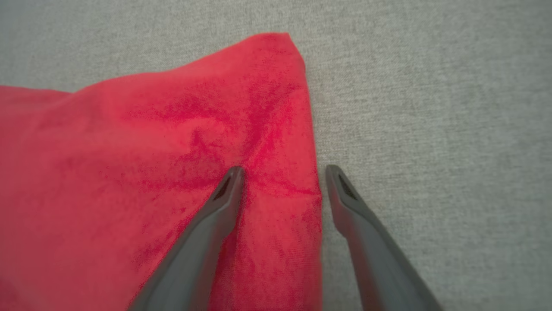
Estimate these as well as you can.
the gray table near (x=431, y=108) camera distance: 0.10 m
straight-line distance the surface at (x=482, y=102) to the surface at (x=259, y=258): 0.13 m
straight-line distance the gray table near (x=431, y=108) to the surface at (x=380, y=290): 0.09 m
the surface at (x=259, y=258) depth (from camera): 0.10 m
